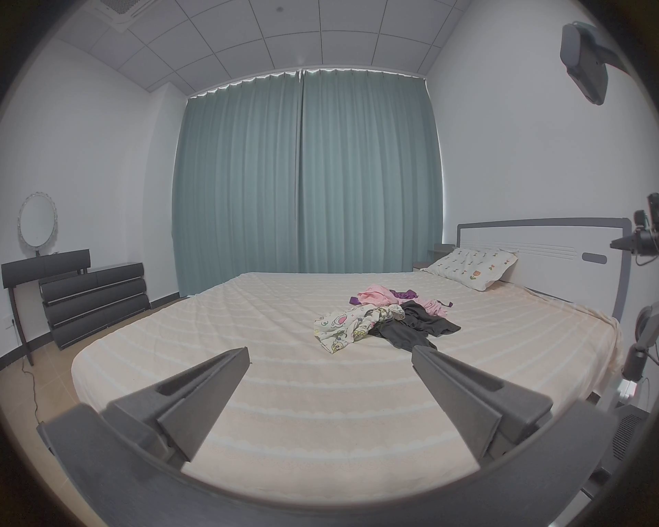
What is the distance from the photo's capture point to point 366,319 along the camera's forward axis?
53.0 centimetres

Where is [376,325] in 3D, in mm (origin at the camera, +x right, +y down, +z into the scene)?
(151, 197, 536)

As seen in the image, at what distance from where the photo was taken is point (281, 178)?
1744mm

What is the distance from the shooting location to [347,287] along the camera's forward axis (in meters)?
1.096

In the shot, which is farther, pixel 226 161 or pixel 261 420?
pixel 226 161

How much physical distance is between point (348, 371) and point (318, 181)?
1.770 metres

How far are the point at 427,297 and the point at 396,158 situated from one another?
1.597 m

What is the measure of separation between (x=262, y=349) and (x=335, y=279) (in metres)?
0.892

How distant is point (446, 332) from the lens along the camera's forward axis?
49.6cm

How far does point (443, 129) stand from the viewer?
148.0 centimetres

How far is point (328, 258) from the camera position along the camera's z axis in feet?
6.117

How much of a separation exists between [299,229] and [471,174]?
1.757m

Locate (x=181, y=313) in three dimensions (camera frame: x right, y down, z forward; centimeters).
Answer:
(-62.6, 21.3, 60.5)

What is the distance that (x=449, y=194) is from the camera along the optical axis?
160.8cm

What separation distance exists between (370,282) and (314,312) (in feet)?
1.996

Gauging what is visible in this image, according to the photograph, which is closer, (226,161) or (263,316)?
(263,316)

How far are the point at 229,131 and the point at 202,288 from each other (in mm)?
1962

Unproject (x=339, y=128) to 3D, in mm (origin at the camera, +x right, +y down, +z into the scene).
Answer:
(115, -1481, 1663)

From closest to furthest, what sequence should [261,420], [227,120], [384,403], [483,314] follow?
[261,420], [384,403], [483,314], [227,120]

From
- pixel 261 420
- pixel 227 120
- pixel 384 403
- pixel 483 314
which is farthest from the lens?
pixel 227 120

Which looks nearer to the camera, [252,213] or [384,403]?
[384,403]

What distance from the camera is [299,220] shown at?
1810 millimetres

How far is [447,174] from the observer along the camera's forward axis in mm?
1584
